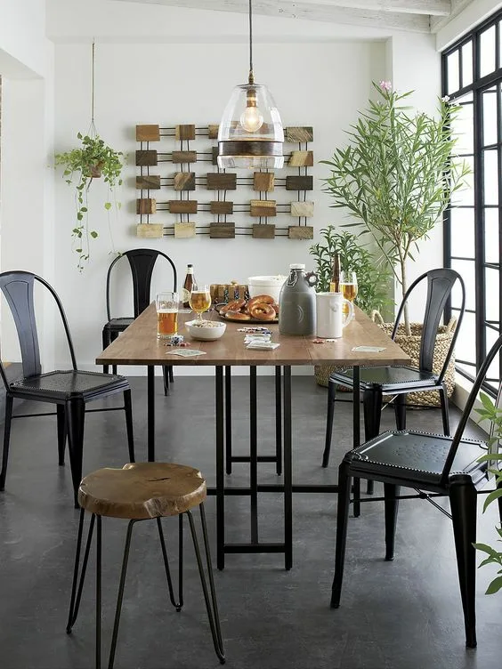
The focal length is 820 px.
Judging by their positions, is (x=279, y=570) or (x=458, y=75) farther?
(x=458, y=75)

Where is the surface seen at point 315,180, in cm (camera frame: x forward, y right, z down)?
(676, 53, -127)

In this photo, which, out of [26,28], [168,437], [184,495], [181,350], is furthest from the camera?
[26,28]

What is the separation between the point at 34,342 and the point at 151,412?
86cm

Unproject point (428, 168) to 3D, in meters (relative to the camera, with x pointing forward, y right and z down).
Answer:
(5.75, 1.24, -1.16)

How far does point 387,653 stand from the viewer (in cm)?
241

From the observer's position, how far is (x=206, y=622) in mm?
2600

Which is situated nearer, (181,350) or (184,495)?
(184,495)

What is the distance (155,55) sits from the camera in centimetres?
666

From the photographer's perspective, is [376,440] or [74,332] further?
[74,332]

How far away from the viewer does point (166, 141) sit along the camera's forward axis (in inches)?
265

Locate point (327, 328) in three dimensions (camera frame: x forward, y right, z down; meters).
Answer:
(3.14, 0.29, -0.02)

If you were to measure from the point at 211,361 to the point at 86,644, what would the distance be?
37.1 inches

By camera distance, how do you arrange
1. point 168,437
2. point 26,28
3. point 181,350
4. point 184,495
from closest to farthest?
1. point 184,495
2. point 181,350
3. point 168,437
4. point 26,28

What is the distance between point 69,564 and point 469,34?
14.4 feet

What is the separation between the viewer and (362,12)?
6.23m

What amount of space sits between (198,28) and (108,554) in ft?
14.9

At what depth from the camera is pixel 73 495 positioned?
12.6 ft

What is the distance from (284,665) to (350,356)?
1002mm

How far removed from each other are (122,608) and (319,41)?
513 centimetres

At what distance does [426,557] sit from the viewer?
3.16 metres

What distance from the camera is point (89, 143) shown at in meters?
6.49

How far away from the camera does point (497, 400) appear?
2.45 meters
